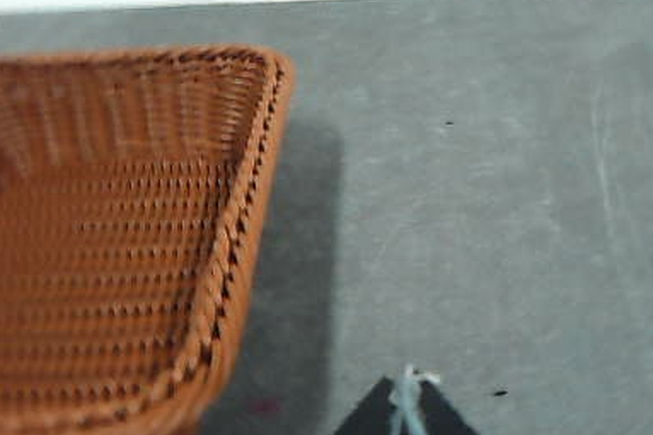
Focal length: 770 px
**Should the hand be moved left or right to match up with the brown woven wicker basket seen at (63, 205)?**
Left

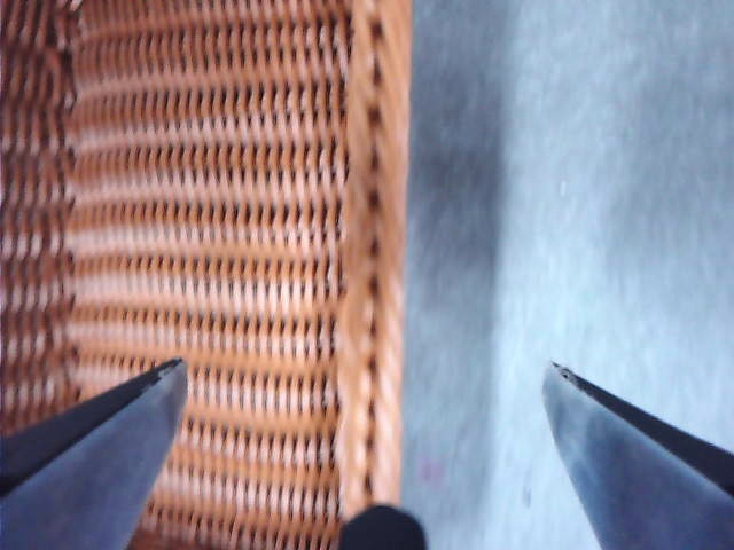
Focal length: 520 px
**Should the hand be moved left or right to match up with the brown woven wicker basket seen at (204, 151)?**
Left

